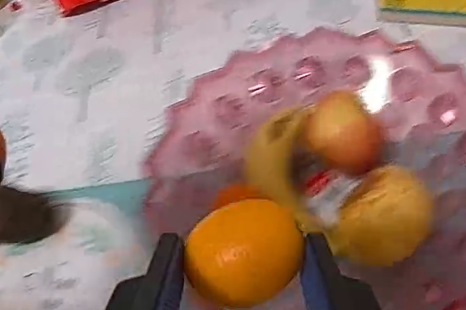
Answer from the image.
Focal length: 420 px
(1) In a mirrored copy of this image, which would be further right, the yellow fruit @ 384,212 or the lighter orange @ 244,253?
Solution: the lighter orange
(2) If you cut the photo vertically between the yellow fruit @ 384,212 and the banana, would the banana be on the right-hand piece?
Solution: no
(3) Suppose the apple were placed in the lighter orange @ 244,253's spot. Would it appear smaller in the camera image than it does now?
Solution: no
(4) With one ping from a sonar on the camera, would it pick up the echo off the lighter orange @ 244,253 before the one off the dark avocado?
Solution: yes
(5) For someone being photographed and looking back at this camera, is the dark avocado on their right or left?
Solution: right
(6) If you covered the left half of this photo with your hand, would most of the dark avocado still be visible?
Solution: no
